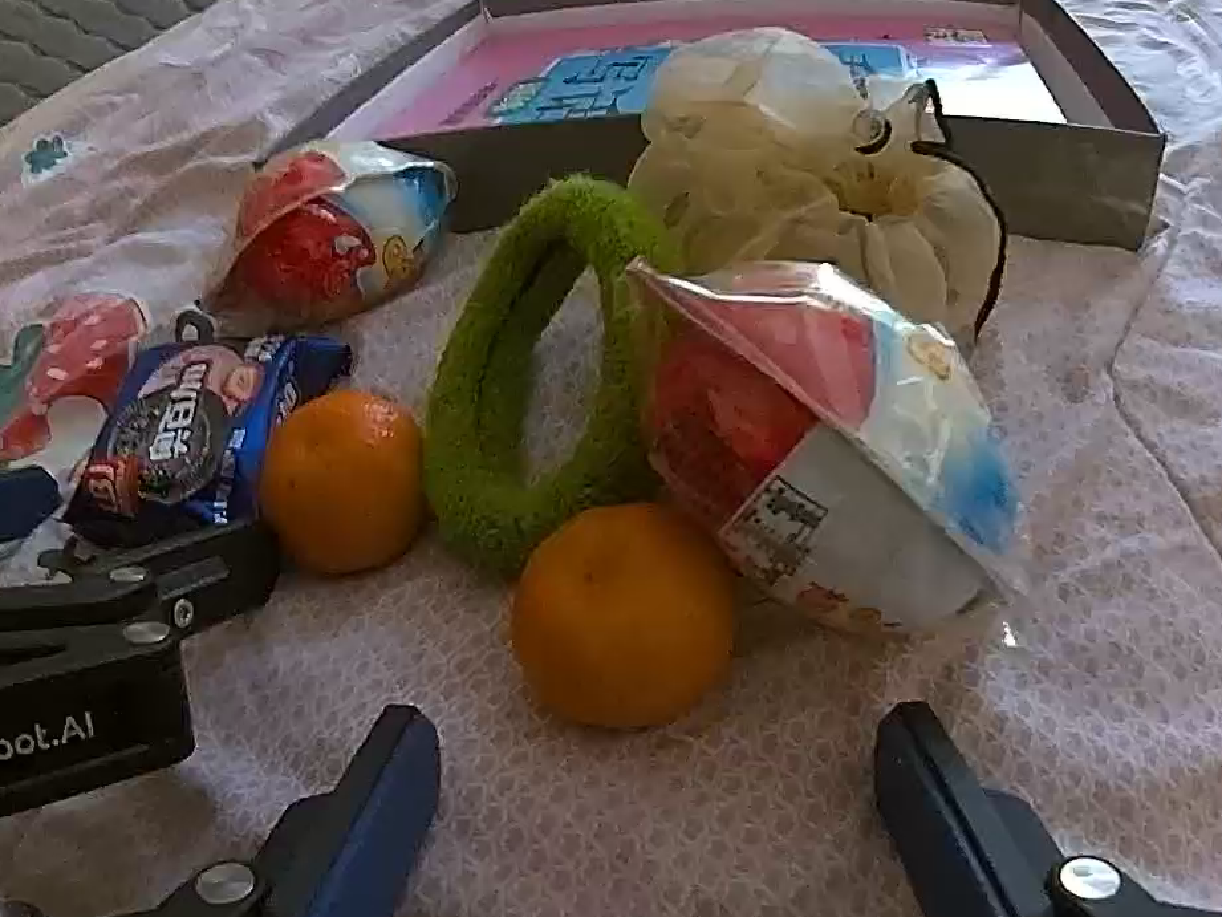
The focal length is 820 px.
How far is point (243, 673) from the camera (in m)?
0.145
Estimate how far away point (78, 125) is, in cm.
44.1
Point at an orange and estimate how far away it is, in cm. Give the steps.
Location: (620, 623)
Edge pixels: (510, 616), (733, 616)
Size in the image = 733 - 510 = 223 px
Actual size ≈ 3.6 cm
Depth = focal length × actual size / size in the image = 820 × 3.6 / 223 = 13.2 cm
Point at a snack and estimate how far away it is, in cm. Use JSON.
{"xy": [819, 425], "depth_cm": 10.7}
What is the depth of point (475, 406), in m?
0.172
